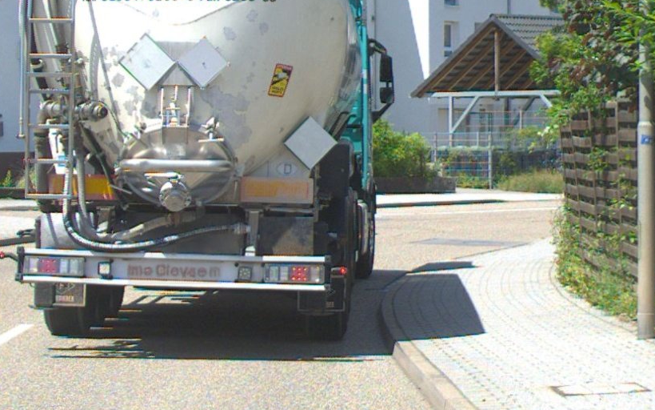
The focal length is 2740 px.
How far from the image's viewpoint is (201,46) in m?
20.0

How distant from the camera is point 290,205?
812 inches

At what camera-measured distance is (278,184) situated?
2070cm

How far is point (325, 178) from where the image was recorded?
20780 mm

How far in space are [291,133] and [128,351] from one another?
7.72ft

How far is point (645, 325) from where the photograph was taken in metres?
22.4

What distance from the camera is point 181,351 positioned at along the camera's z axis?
21513 mm

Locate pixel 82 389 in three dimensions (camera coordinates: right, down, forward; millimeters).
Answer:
(-1613, 1205, 18047)

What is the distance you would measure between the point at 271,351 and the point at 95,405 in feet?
16.2

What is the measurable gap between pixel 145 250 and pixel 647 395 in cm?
515

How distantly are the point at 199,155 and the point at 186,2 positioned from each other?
3.66ft

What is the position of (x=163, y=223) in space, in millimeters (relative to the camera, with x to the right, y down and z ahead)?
(-1246, 144, 20810)

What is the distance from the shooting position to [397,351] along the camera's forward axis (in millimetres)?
21978

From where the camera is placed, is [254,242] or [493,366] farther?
[254,242]

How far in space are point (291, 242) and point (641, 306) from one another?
4112mm

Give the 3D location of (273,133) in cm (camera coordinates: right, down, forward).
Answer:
(-40, -53, 2030)

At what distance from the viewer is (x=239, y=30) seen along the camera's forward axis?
65.7 feet

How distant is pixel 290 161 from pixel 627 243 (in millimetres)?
5145

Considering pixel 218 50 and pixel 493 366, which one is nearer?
pixel 493 366

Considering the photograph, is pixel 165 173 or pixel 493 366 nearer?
pixel 493 366

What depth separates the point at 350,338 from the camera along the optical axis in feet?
73.3
